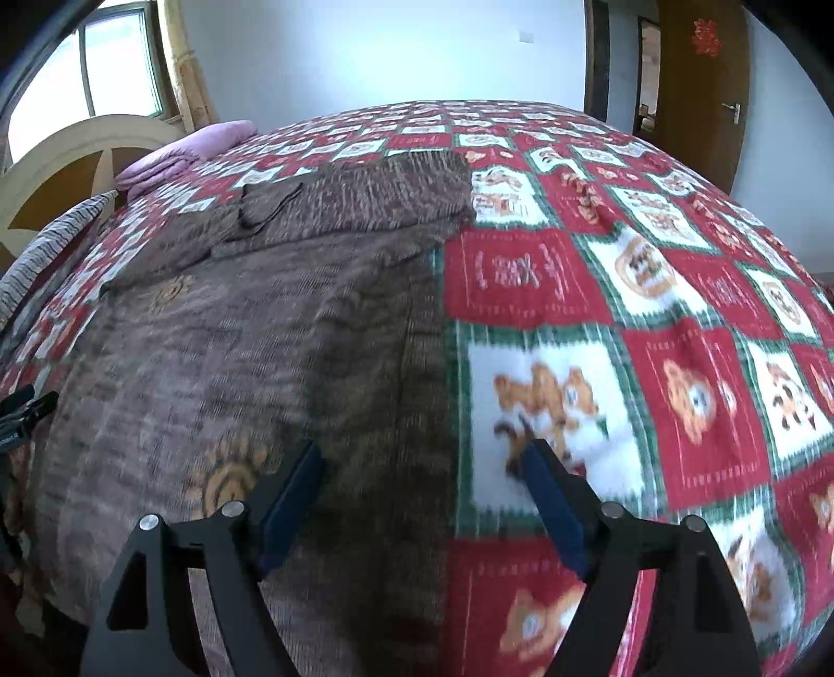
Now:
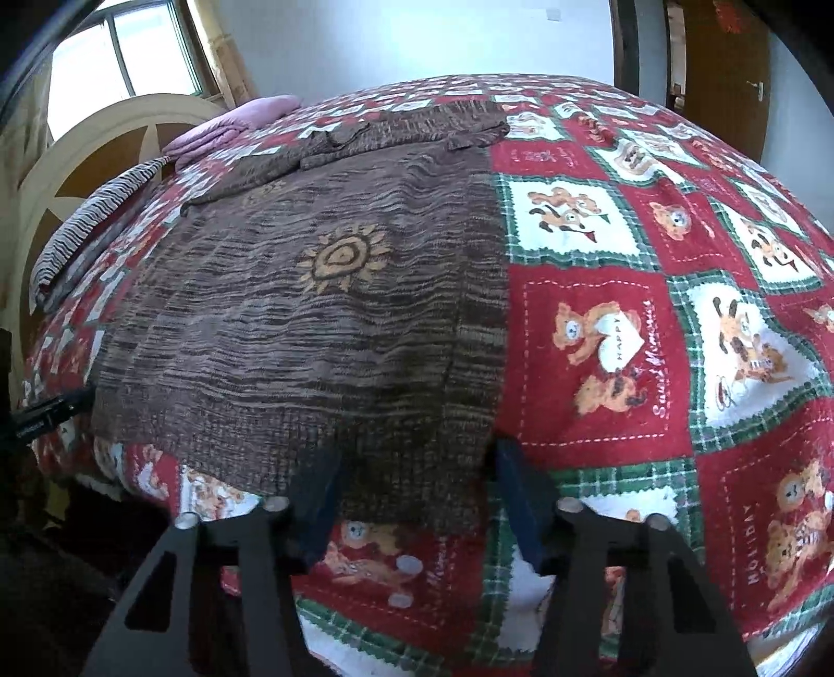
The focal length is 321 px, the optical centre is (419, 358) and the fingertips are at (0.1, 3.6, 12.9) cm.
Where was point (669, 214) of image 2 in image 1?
[687, 389]
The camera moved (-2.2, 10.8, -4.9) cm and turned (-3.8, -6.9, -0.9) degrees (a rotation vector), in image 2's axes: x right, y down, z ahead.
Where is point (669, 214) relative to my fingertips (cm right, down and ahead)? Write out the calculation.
Same point in image 1: (687, 389)
Lens distortion: too large to triangulate
Depth ≈ 15.3 cm
Right of the camera ≈ 17.1 cm
Down from the camera ≈ -9.9 cm
From the fingertips = (right, down, depth) − fingertips = (17.1, -9.9, 15.3) − (0.1, 3.6, 12.9) = (17.0, -13.5, 2.4) cm
If I closed now, would that point be between the fingertips? no
